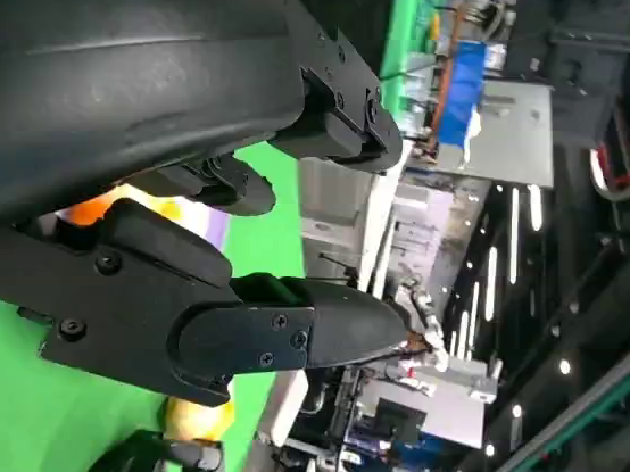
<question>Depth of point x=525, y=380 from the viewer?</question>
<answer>Roughly 555.0 cm.</answer>
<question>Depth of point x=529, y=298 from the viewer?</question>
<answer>Roughly 603.2 cm.</answer>
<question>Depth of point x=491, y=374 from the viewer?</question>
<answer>Roughly 301.2 cm.</answer>
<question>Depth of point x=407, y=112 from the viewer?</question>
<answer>Roughly 107.6 cm.</answer>
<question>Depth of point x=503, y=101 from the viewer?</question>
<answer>Roughly 155.3 cm.</answer>
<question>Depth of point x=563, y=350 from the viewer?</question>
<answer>Roughly 479.6 cm.</answer>
